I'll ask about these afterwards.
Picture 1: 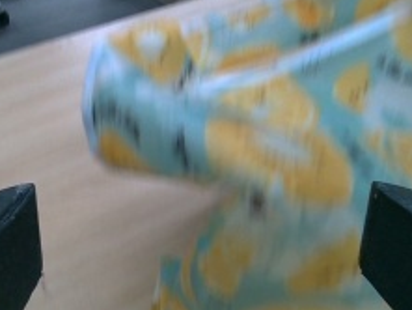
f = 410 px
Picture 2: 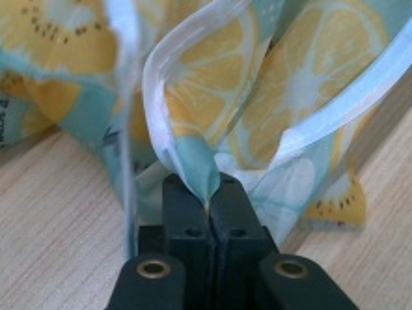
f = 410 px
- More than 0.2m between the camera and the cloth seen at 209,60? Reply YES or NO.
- NO.
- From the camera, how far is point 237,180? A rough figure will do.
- 0.10m.
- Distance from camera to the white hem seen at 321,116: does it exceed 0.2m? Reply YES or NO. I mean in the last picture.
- NO.
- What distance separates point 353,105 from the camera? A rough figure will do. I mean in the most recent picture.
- 0.11m.
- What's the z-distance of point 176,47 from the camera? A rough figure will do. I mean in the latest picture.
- 0.10m.
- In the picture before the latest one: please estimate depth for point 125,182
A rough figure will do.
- 0.31m.
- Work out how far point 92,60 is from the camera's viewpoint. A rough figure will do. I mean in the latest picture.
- 0.12m.
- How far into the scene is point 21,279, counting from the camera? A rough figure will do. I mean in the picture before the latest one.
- 0.08m.
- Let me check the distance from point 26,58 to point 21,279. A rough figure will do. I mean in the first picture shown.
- 0.41m.
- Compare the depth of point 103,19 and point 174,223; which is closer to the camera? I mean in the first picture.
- Point 174,223.
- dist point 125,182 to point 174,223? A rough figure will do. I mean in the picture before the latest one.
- 0.05m.
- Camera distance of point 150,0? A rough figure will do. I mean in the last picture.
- 0.11m.
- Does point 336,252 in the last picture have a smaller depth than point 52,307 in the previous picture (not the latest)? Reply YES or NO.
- YES.
